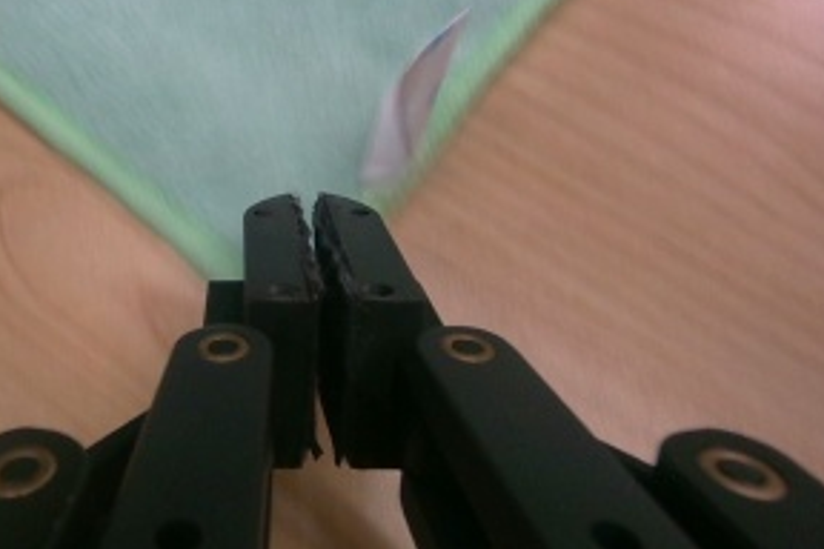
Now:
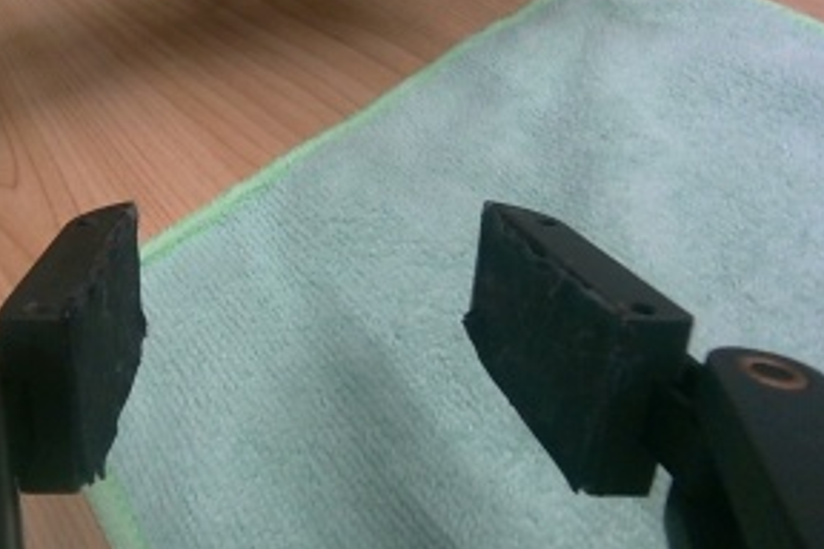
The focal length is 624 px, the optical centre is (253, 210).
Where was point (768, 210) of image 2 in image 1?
out of view
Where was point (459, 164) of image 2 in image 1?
out of view
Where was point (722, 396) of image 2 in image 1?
on the gripper
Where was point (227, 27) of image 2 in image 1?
out of view
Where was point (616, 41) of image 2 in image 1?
out of view
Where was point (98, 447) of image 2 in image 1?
on the gripper
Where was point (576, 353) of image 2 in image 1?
on the gripper
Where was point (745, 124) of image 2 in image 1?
out of view
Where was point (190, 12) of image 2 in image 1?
out of view
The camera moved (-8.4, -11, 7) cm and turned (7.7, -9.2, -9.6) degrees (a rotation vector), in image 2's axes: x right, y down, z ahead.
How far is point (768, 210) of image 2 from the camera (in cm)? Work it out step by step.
In image 1: out of view, so can't triangulate
Estimated depth ≈ 15.4 cm
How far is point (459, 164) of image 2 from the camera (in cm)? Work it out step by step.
In image 1: out of view, so can't triangulate
Estimated depth ≈ 17.4 cm
